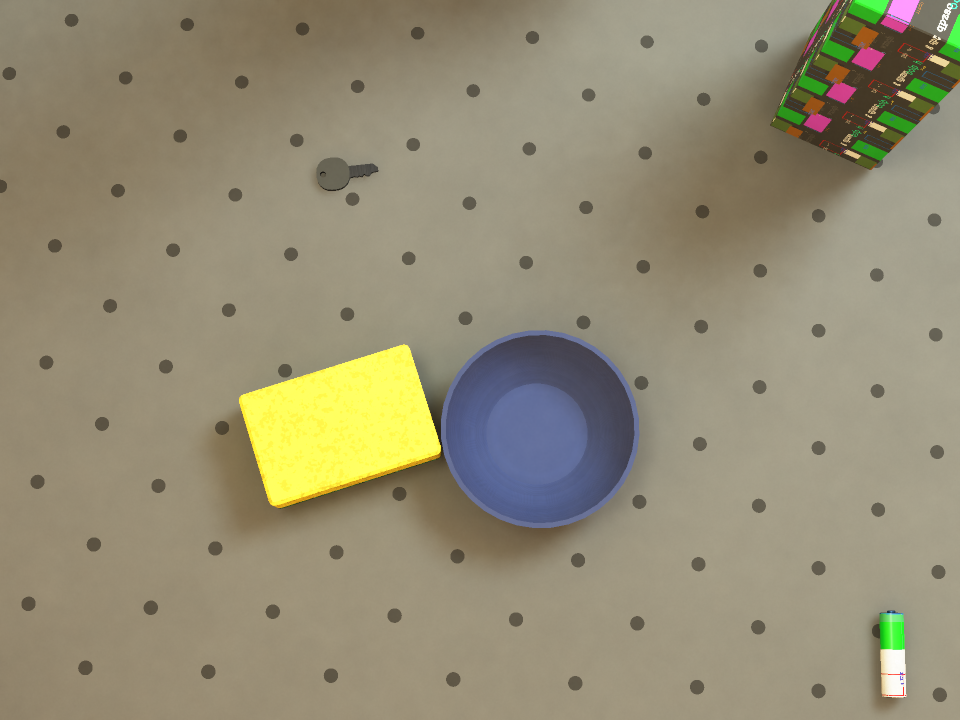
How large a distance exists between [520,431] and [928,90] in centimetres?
31.2

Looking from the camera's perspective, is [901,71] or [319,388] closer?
[901,71]

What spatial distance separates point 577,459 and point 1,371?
0.360 metres

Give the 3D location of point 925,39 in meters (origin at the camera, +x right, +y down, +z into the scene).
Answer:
(0.226, -0.163, 0.789)

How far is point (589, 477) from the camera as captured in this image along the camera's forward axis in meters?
0.945

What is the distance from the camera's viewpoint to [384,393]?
0.926 metres

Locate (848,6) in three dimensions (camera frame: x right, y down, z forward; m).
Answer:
(0.192, -0.184, 0.810)

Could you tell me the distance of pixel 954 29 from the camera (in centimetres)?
78.3

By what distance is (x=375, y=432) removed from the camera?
0.923 meters

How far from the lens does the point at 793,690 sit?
942 mm

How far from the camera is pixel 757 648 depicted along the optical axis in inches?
37.20

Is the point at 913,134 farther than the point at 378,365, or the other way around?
the point at 913,134

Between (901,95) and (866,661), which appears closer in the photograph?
(901,95)

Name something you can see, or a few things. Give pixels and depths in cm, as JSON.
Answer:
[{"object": "sponge", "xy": [340, 427], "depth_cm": 92.3}, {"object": "bowl", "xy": [540, 429], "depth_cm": 95.8}]

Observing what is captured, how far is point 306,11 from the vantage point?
99.9 centimetres

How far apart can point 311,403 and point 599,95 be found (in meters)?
0.272

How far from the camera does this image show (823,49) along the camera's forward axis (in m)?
0.852

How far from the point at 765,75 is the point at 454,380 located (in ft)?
0.943
